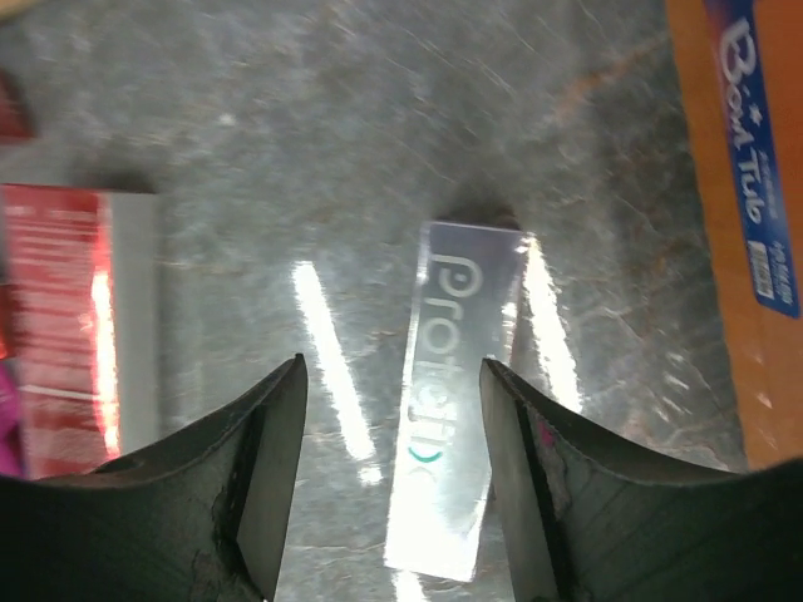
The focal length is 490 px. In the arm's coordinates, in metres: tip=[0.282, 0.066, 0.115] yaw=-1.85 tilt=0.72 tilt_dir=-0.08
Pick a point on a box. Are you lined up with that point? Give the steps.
Box: pixel (82, 245)
Going straight down, the gripper lands at: (420, 325)
Error right in the image ≈ -0.159 m
Error up in the image ≈ 0.036 m
Image right, in the arm's axes = (cos(yaw), sin(yaw)) = (cos(-1.85), sin(-1.85)) = (-0.276, -0.961)
Image up, in the arm's axes = (-sin(yaw), cos(yaw)) = (0.961, -0.276)
Move = error right · image right + error up · image up = -0.159 · (-0.276, -0.961) + 0.036 · (0.961, -0.276) = (0.078, 0.143) m
Goal = tip + move = (0.282, 0.066) + (0.078, 0.143) = (0.360, 0.209) m
Length of the move = √(0.078² + 0.143²) = 0.163 m
Lined up (within 0.02 m)? 0.163 ≥ 0.02, so no
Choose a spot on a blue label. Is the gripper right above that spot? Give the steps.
Blue label: pixel (745, 107)
Going straight down, the gripper lands at: (420, 325)
Error right in the image ≈ 0.102 m
Error up in the image ≈ 0.077 m
Image right, in the arm's axes = (cos(yaw), sin(yaw)) = (cos(-1.85), sin(-1.85)) = (-0.276, -0.961)
Image up, in the arm's axes = (-sin(yaw), cos(yaw)) = (0.961, -0.276)
Move = error right · image right + error up · image up = 0.102 · (-0.276, -0.961) + 0.077 · (0.961, -0.276) = (0.046, -0.119) m
Goal = tip + move = (0.282, 0.066) + (0.046, -0.119) = (0.328, -0.053) m
Length of the move = √(0.046² + (-0.119)²) = 0.128 m
Lined up (within 0.02 m)? 0.128 ≥ 0.02, so no
